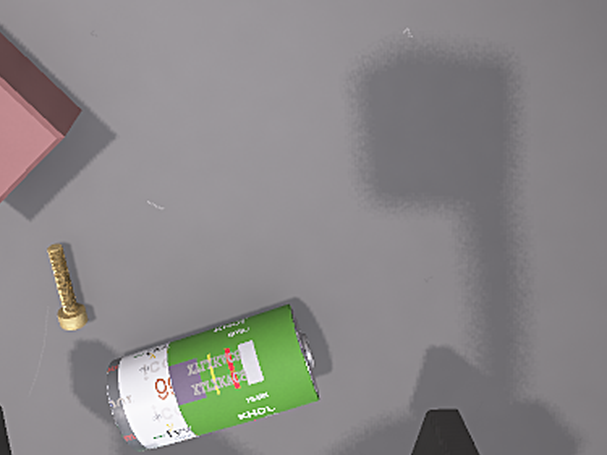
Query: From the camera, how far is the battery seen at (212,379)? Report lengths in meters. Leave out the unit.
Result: 0.14
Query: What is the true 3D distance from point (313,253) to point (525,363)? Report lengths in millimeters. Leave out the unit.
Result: 84
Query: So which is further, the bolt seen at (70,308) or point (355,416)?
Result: point (355,416)
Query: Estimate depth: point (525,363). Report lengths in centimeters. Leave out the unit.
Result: 19
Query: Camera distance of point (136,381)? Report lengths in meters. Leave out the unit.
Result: 0.15
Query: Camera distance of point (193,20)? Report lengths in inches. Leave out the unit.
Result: 5
